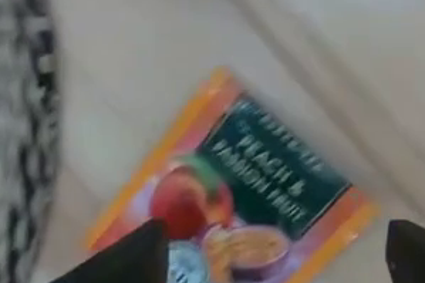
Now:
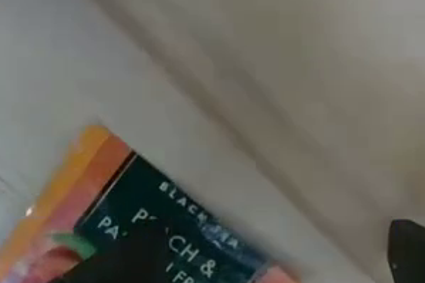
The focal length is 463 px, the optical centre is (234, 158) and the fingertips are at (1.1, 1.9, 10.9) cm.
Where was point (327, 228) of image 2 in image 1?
[385, 166]
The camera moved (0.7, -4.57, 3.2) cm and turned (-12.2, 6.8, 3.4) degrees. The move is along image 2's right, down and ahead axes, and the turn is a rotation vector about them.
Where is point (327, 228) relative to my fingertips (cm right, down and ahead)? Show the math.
In image 1: (385, 166)
Lens distortion: small
Corrected for the turn = (385, 166) rotated by (12.2, -6.8, -3.4) degrees = (326, 60)
Disparity in y = 60 − 228 = -168 px
Pixels from centre = 60 − 158 = -98 px
Depth = (focal length × move down − pixels from centre × move ahead) ÷ disparity = (463 × (-4.57) − (-98) × 3.2) ÷ (-168) = (-2115.91 − (-313.6)) ÷ (-168) = -1802.31 ÷ (-168) = 10.7 cm
Right of the camera = (x − centre x) × depth ÷ focal length = (327 − 234) × 10.7 ÷ 463 = 2.1 cm
Down from the camera = (y − centre y) × depth ÷ focal length = (228 − 158) × 10.7 ÷ 463 = 1.6 cm
From the fingertips = (right, down, depth) − fingertips = (2.1, 1.6, 10.7) − (1.1, 1.9, 10.9) = (1.0, -0.3, -0.2) cm
Is that point where the fingertips would close? yes
